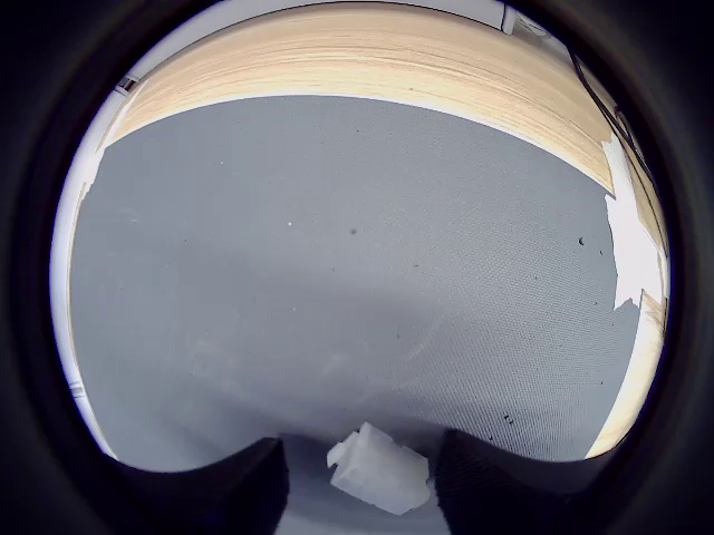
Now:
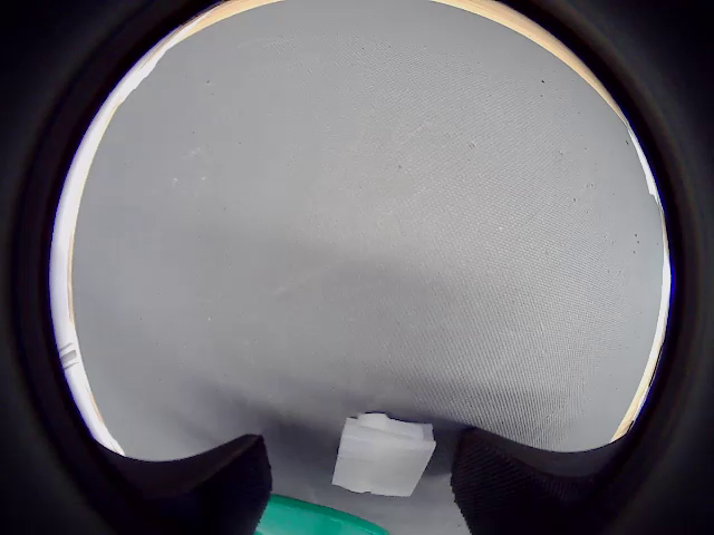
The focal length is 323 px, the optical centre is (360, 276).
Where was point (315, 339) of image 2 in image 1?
[181, 449]
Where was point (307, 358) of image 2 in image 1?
[181, 455]
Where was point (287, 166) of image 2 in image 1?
[147, 357]
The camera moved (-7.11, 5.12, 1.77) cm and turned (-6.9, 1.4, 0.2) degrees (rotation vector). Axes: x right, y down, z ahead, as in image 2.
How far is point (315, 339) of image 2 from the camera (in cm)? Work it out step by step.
Match in image 1: (181, 449)
Lens distortion: too large to triangulate
Depth ≈ 7.8 cm
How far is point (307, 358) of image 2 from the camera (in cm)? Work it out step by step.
Match in image 1: (181, 455)
Lens distortion: too large to triangulate
Depth ≈ 7.9 cm
